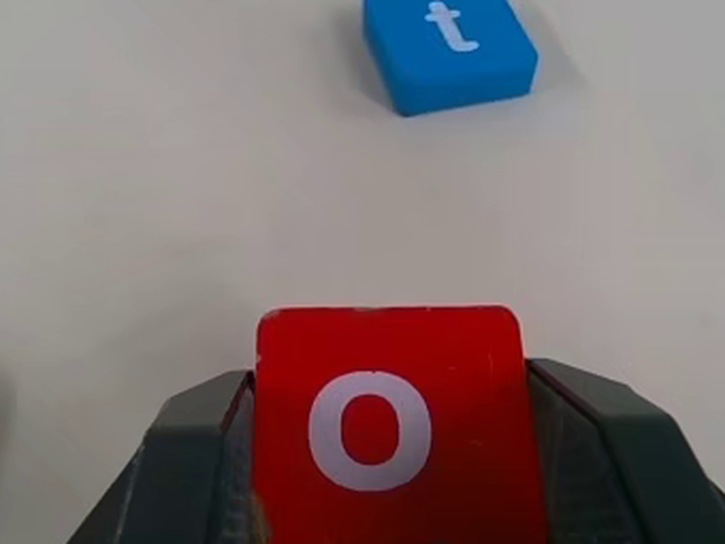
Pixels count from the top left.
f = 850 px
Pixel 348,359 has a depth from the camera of 10.0 centimetres.
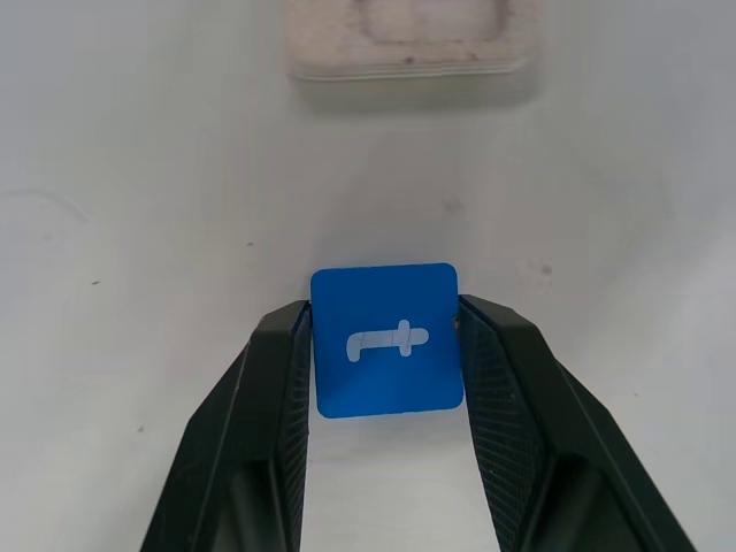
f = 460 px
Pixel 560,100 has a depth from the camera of 10.8 centimetres.
